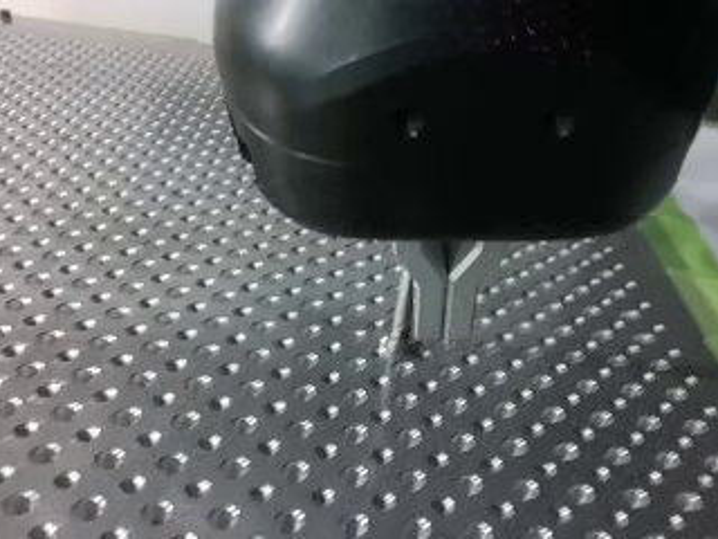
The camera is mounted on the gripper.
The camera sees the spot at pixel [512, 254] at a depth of 38.1 cm.
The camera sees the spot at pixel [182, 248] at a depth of 34.5 cm.
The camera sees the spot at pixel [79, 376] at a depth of 25.9 cm.
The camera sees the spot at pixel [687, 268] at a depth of 39.5 cm.
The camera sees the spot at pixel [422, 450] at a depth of 24.4 cm.
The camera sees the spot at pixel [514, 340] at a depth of 31.0 cm.
